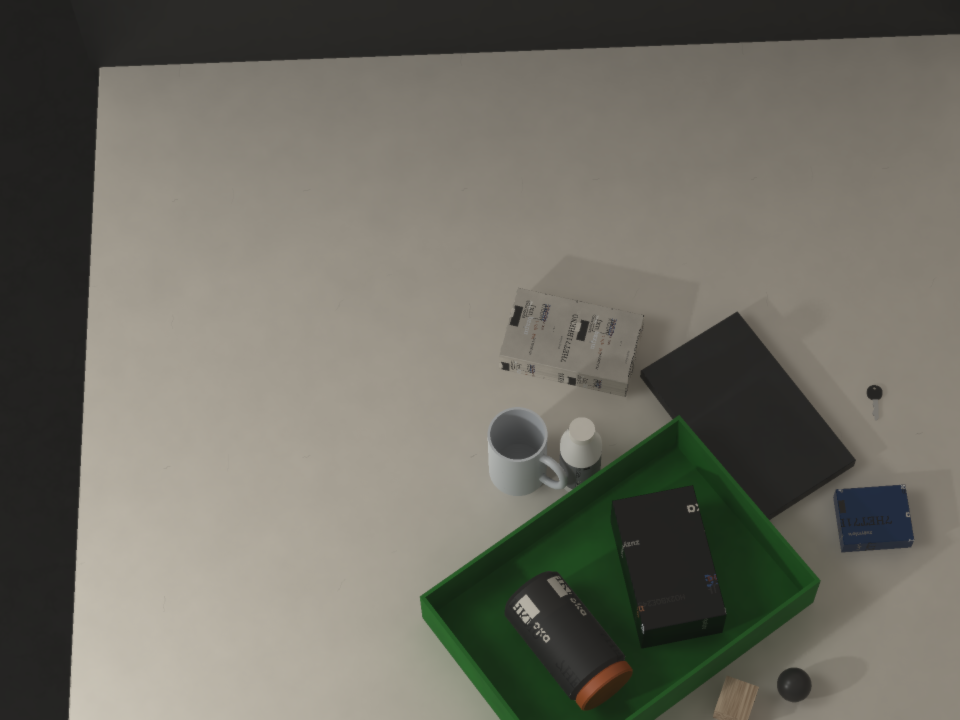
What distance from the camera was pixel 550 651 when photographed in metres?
2.560

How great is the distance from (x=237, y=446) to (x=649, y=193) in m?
0.621

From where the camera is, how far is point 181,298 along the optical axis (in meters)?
2.842

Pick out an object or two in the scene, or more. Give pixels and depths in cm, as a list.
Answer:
- mug (520, 453): 273.7 cm
- box (667, 567): 260.1 cm

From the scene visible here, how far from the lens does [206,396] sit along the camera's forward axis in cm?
278.3

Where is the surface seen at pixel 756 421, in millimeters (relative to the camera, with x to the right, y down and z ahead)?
(335, 75, 2732)

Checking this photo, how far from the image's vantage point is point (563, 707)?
260.0 cm

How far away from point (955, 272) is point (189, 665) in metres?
1.067

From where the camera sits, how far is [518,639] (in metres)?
2.636

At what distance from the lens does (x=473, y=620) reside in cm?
264.7

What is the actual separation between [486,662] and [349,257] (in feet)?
1.854

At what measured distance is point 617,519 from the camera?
2628 mm

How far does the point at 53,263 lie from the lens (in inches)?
148.24

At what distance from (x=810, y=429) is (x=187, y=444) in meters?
0.758

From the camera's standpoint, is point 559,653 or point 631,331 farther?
point 631,331

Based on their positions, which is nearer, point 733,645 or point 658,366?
point 733,645

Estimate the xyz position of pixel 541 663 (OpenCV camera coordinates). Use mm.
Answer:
(72, 353, 2623)
